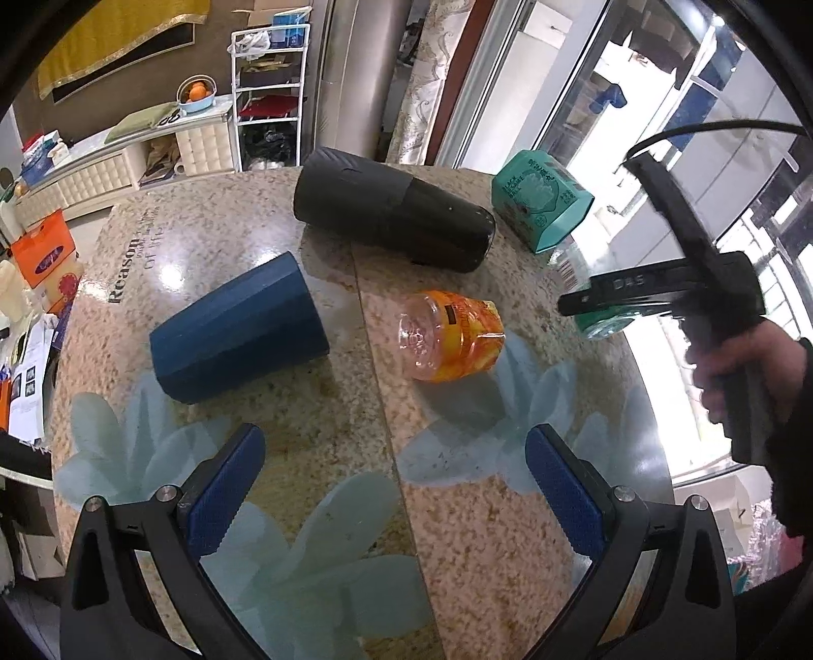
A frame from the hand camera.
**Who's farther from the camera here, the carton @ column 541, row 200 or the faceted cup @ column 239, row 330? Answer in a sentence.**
Measured from the camera, the farther of the carton @ column 541, row 200 and the faceted cup @ column 239, row 330 is the carton.

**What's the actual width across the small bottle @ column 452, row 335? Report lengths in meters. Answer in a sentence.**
A grasp on the small bottle @ column 452, row 335 requires a jaw opening of about 0.078 meters.

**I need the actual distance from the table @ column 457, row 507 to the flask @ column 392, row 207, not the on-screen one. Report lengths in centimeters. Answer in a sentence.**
Measured point to point, the table @ column 457, row 507 and the flask @ column 392, row 207 are 23.4 centimeters apart.

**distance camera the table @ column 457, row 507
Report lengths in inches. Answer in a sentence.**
From the lens, the table @ column 457, row 507 is about 7.8 inches away.

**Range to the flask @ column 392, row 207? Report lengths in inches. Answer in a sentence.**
The z-distance from the camera to the flask @ column 392, row 207 is 9.2 inches.

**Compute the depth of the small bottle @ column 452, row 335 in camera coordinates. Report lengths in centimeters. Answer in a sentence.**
Looking through the camera, the small bottle @ column 452, row 335 is about 18.9 centimeters away.

